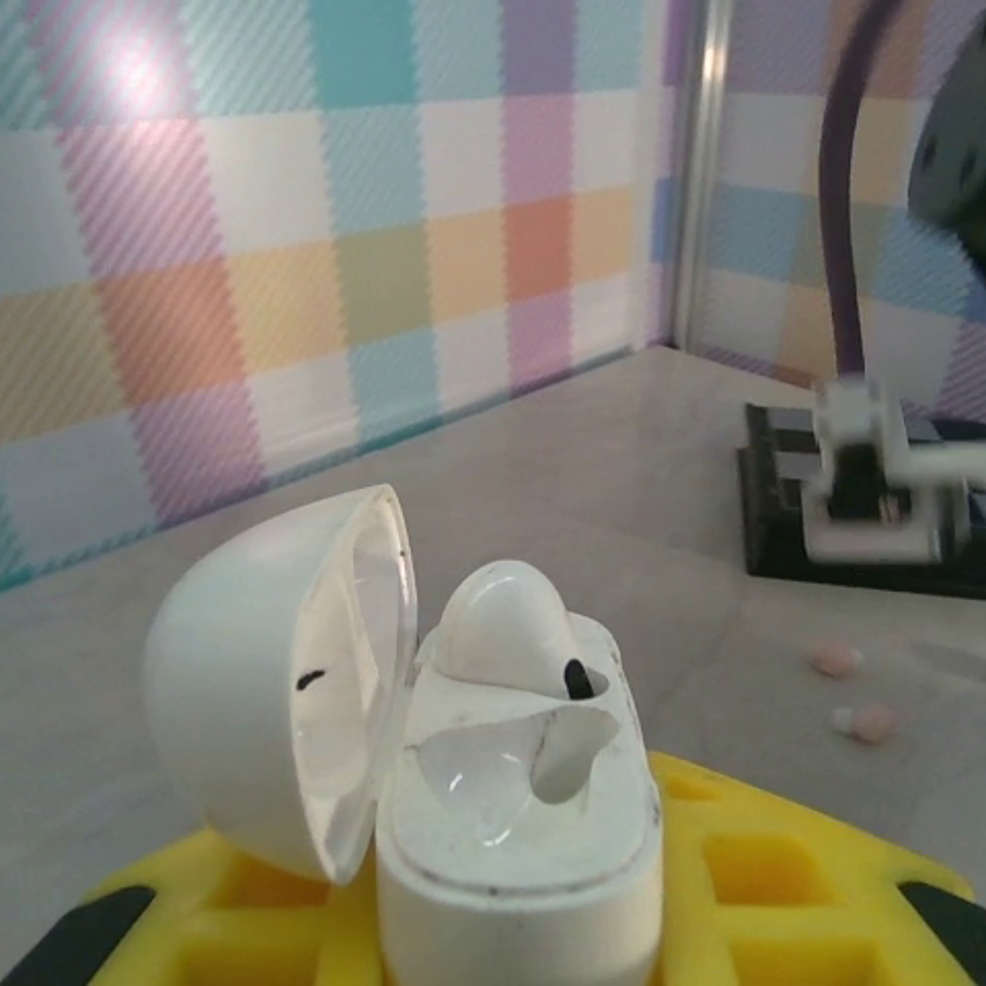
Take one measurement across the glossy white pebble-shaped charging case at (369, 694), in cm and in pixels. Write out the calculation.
True size ≈ 4.3 cm
Endpoints: (208, 557), (658, 940)
Size in the image = √((658 - 208)² + (940 - 557)²) = 591 px
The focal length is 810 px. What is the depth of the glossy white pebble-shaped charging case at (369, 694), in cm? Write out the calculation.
Depth = focal length × true size / size in the image = 810 × 4.3 / 591 = 5.9 cm
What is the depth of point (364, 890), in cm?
6.1
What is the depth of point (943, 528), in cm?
22.0
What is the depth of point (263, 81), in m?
0.533
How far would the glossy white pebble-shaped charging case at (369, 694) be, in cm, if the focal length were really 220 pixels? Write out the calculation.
Depth = focal length × true size / size in the image = 220 × 4.3 / 591 = 1.6 cm
